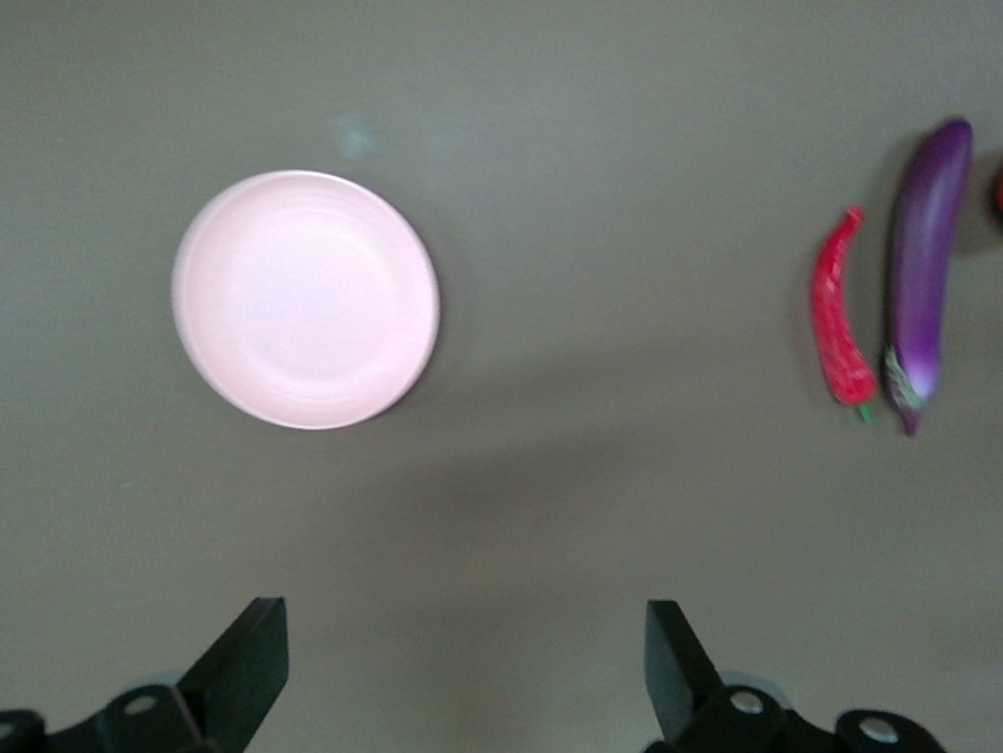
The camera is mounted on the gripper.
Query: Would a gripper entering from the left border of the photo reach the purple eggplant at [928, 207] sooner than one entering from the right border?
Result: No.
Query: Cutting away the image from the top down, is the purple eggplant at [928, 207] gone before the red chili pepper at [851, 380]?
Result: Yes.
